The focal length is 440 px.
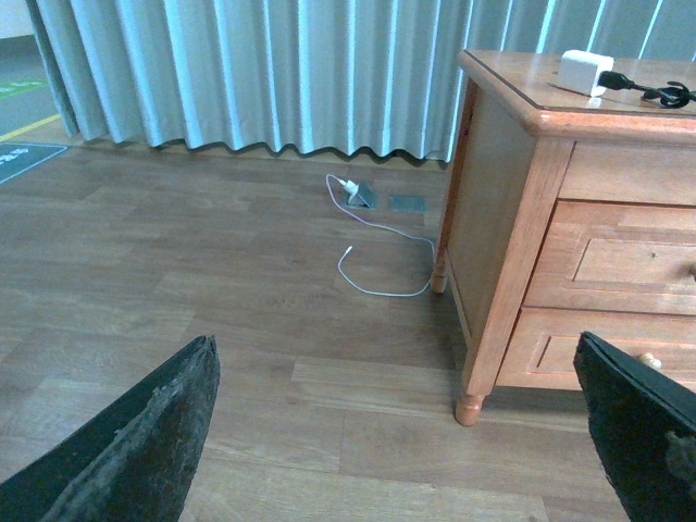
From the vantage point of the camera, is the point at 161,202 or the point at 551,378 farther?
the point at 161,202

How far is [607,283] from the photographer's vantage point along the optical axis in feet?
1.692

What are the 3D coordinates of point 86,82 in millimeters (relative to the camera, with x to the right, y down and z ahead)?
(-980, -694, 1611)

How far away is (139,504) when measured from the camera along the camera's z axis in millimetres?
71

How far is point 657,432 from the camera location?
0.242 feet

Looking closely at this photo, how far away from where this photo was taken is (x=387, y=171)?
5.391 ft

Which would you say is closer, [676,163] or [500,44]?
[676,163]

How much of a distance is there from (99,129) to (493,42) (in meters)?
1.530

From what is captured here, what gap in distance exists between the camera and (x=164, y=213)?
1.304 meters

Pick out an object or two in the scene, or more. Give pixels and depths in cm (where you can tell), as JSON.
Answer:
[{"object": "floor", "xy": [164, 273], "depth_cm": 105.0}, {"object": "thin white cable", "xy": [383, 293]}]

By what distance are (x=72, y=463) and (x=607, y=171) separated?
1.642ft

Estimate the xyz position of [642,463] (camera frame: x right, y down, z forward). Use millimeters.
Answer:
(53, 35, 77)

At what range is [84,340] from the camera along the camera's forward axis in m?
0.861

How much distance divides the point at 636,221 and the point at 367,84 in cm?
130.1

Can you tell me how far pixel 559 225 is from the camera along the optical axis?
1.564 feet

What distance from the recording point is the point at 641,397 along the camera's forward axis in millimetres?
77

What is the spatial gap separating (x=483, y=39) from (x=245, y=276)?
44.76 inches

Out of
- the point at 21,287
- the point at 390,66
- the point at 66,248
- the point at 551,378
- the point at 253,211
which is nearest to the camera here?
the point at 551,378
